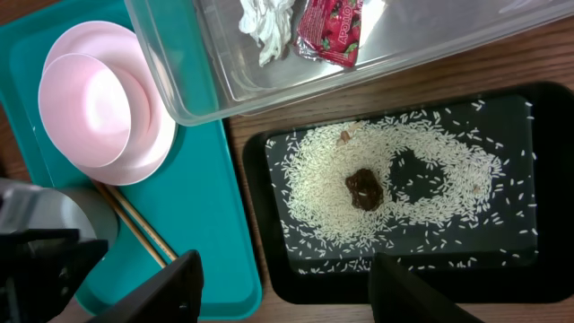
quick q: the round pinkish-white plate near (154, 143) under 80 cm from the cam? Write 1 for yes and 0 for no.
1
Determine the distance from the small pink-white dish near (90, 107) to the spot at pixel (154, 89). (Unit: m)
Best guess: 0.098 m.
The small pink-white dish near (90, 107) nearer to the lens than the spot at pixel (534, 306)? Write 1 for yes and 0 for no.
0
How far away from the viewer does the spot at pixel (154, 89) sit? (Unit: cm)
About 32.8 cm from the camera.
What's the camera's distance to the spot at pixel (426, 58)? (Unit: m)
0.259 m.
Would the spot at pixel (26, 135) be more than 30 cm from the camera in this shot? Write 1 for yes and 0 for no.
1
